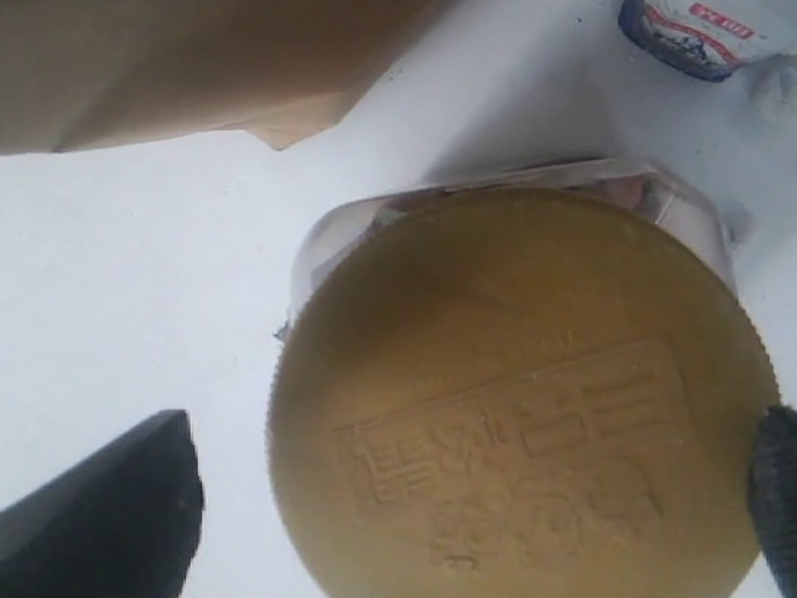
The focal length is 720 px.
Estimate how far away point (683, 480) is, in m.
0.118
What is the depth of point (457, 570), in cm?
12.0
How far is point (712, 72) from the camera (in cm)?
24.5
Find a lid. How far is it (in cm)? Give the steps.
Pixel: (513, 418)
Edge pixels: (268, 419), (758, 419)
Span in pixels = 758 − 268 = 490 px
True span ≈ 7.9 cm
Depth = focal length × true span / span in pixels = 720 × 7.9 / 490 = 11.6 cm
